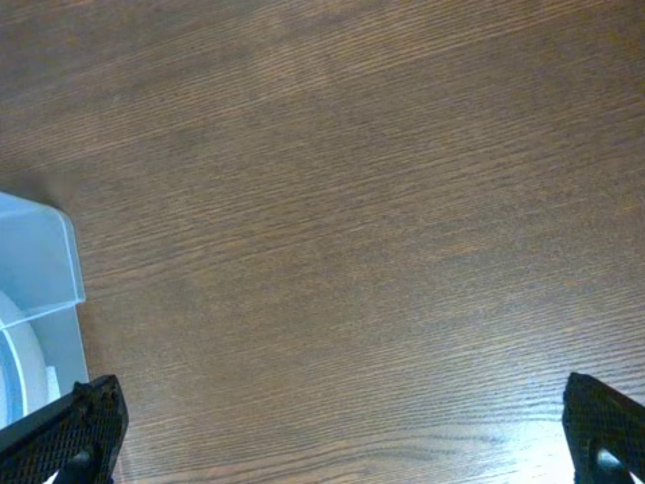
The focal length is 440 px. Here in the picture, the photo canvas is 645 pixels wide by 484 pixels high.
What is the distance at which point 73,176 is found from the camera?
332 millimetres

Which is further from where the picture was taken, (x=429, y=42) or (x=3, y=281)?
(x=3, y=281)

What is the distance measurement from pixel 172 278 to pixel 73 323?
0.272 ft

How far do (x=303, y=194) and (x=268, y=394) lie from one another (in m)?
0.145

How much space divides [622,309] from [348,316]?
18.7 centimetres

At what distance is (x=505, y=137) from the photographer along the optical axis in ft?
0.986

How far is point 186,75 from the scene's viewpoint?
0.325 metres

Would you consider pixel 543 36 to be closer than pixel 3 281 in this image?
Yes

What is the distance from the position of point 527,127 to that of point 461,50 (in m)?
0.072

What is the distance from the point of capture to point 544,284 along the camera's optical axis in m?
0.295

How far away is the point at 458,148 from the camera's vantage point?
304 millimetres

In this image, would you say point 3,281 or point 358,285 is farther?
point 3,281

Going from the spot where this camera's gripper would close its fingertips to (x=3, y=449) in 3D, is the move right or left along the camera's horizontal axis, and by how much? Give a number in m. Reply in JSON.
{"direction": "left", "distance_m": 0.050}

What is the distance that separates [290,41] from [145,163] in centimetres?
14.0

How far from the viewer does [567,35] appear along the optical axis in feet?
0.979

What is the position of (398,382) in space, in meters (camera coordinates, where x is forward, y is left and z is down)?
(0.304, -0.053, 0.098)

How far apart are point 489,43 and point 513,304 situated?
0.605 ft

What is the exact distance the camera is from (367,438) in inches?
11.99

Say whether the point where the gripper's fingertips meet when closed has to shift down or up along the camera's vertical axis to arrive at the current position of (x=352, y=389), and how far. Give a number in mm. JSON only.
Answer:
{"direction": "down", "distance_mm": 69}

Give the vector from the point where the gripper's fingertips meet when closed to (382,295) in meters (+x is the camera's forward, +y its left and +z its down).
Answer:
(0.211, -0.040, 0.003)

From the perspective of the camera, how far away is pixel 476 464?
0.973 ft

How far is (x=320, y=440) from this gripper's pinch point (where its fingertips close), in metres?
0.238

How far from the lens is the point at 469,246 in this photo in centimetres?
30.1

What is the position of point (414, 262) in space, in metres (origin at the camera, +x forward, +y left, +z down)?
(0.305, -0.065, 0.015)

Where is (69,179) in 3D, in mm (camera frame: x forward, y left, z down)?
(332, 191, -47)
